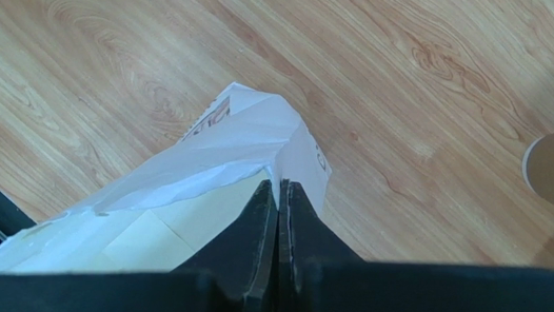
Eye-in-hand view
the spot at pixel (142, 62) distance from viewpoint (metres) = 0.423
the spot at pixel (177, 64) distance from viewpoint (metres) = 0.423
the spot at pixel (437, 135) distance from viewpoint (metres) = 0.426
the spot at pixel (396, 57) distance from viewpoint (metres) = 0.422
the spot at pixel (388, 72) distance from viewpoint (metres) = 0.423
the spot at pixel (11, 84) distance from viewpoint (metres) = 0.425
